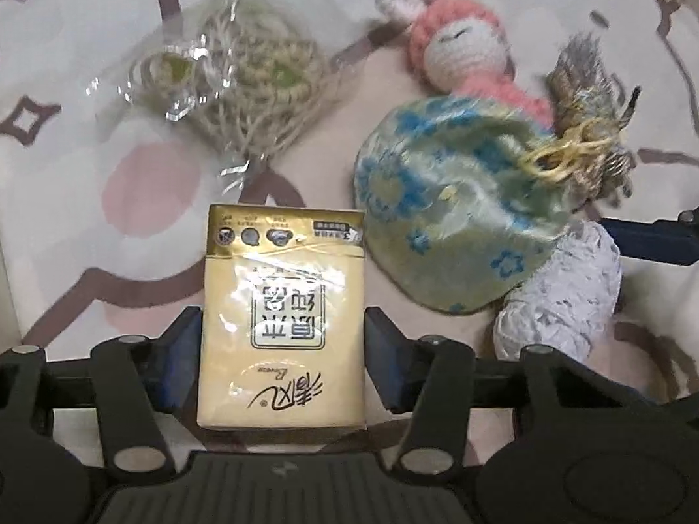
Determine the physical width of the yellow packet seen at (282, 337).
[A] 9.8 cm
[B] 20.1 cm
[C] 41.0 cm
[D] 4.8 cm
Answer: [D]
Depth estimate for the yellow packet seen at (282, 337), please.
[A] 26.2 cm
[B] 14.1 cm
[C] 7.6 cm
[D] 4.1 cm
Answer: [B]
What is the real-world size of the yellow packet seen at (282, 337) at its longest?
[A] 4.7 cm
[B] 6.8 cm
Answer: [B]
